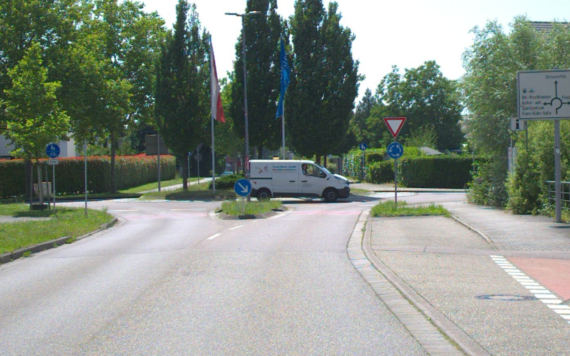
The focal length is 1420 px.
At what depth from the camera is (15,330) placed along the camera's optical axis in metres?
14.3

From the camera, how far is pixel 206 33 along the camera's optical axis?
73375mm

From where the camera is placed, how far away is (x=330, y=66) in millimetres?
71810

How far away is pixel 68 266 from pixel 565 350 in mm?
13175

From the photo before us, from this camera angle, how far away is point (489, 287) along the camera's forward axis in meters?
18.7

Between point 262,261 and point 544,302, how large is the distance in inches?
300

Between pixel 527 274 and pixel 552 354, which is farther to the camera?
pixel 527 274

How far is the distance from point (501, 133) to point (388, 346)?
127 ft

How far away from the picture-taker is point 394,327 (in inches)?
554

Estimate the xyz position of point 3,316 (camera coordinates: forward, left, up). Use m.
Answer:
(15.61, 3.09, -1.51)

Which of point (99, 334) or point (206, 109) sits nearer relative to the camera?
point (99, 334)

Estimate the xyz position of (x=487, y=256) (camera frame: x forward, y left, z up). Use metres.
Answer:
(25.62, -3.67, -1.40)

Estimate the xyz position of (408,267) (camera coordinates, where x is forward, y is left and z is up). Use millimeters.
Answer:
(21836, -1909, -1375)

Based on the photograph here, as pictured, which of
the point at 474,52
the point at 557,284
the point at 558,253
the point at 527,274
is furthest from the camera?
the point at 474,52

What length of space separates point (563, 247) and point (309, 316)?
1398 centimetres

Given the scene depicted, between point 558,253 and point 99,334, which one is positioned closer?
point 99,334

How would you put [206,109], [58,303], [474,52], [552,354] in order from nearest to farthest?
[552,354], [58,303], [474,52], [206,109]

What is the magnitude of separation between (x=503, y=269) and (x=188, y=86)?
51.9m

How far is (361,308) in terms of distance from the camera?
16.0 meters

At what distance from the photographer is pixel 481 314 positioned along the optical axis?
1494cm

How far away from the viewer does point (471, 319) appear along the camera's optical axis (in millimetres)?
14481

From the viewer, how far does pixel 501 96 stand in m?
49.9

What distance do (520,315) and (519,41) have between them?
36057mm
